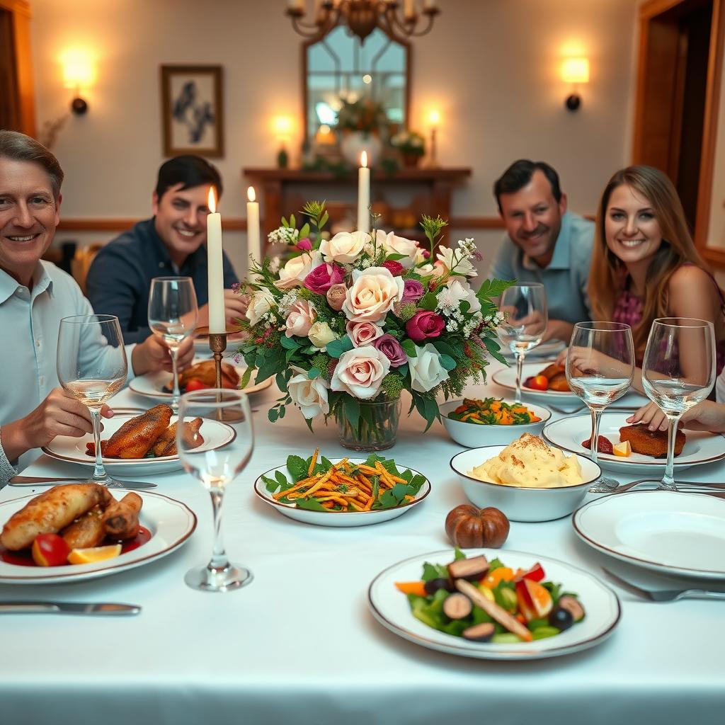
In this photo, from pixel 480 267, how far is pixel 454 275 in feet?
17.0

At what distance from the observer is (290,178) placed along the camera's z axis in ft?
19.7

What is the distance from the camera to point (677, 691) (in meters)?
0.73

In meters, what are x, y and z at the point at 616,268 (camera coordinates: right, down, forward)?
(0.79, -0.29, 2.51)

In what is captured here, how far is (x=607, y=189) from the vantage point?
242 centimetres

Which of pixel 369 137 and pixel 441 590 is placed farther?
pixel 369 137

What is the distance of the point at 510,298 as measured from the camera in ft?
5.23

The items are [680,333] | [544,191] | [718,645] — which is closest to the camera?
[718,645]

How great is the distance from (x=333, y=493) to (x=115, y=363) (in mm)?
418

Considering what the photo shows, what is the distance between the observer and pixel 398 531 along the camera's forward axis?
42.7 inches

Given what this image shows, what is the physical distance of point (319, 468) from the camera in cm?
118

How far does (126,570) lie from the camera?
92cm

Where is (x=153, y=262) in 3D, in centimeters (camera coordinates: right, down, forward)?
(-75, -36, 289)

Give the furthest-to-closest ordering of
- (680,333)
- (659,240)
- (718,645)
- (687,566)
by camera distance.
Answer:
(659,240) → (680,333) → (687,566) → (718,645)

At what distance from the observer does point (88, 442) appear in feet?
4.59

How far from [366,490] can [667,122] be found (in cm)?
548

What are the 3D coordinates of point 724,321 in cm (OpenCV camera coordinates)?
(99, -11, 221)

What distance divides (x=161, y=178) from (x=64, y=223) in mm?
3738

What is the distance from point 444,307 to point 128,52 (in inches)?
219

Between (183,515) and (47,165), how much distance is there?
1059 millimetres

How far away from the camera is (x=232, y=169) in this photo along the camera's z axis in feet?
20.3

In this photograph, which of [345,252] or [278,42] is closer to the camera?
[345,252]

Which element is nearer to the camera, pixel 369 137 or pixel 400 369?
pixel 400 369
